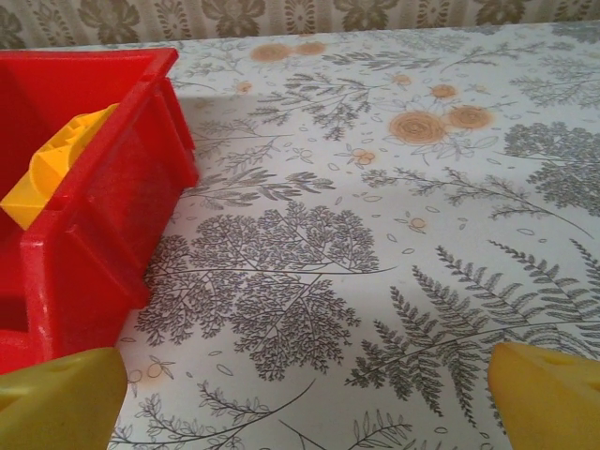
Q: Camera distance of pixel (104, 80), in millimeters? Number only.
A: 220
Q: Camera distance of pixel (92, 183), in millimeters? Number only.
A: 143
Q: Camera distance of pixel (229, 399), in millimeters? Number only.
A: 159
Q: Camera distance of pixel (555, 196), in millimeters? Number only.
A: 219
